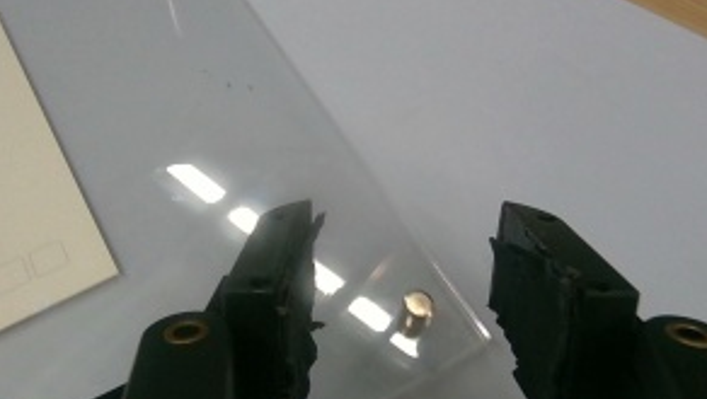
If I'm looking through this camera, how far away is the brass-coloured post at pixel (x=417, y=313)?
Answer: About 0.131 m
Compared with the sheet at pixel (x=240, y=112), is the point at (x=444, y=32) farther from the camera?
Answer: Yes
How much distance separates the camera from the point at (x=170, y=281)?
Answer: About 0.146 m
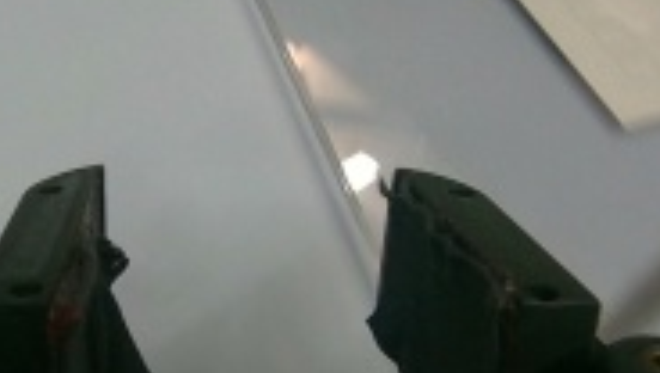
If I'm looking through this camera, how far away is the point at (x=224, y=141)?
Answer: About 0.170 m
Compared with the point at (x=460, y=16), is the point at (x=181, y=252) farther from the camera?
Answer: No
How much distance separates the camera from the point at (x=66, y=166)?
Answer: About 0.159 m
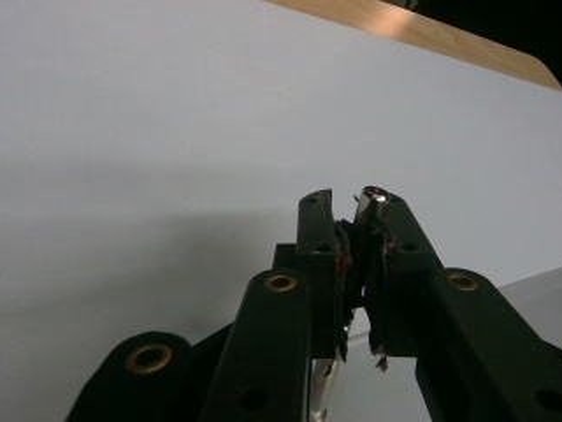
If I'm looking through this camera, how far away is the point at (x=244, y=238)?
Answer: About 0.135 m
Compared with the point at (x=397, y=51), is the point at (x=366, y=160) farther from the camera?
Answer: No
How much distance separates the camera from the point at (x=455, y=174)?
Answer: About 0.220 m
